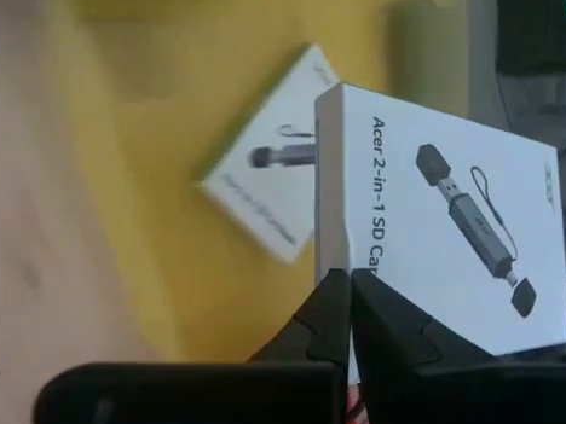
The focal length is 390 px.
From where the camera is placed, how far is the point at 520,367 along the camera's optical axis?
0.111 ft

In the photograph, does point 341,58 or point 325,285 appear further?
point 341,58

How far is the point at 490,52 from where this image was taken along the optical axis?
2252 millimetres

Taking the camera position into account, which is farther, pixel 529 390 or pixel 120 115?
pixel 120 115

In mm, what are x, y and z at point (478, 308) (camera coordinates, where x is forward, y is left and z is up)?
(124, -64, -32)

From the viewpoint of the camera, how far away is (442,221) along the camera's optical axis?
0.121m

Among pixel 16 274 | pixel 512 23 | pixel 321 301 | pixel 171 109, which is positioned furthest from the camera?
pixel 512 23

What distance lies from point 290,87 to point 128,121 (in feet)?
0.307

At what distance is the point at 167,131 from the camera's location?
0.213 meters

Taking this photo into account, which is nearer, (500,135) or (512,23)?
(500,135)

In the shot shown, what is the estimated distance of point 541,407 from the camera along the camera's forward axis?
3.4 centimetres

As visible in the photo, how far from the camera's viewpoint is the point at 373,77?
0.309 m

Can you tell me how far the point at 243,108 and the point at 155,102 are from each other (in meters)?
0.054

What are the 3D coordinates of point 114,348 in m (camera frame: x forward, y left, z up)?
(0.212, 0.088, -0.072)

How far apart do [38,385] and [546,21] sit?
271.7 centimetres

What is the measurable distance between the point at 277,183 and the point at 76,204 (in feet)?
0.347

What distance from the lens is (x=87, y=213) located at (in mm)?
194

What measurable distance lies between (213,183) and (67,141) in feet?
0.224

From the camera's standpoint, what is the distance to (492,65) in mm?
2301

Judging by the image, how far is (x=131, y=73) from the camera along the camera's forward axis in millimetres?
197

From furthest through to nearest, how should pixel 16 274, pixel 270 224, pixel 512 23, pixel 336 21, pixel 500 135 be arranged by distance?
pixel 512 23 > pixel 336 21 > pixel 270 224 > pixel 16 274 > pixel 500 135

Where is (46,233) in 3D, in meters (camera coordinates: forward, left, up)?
(0.184, 0.106, -0.010)

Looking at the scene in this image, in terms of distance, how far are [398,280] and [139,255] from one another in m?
0.149
